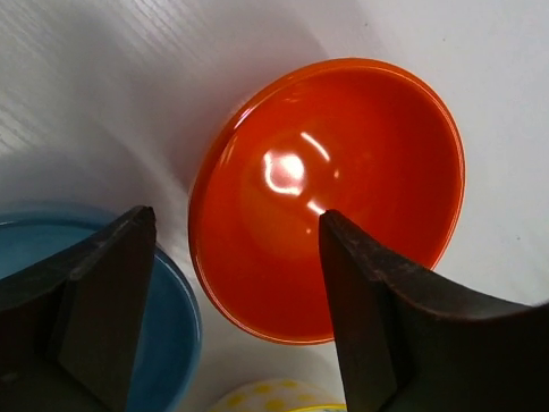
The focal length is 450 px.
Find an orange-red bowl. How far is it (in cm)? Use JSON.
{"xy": [324, 191], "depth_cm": 20.3}
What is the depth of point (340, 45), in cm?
20.3
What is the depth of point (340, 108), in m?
0.184
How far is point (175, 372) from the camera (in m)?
0.181
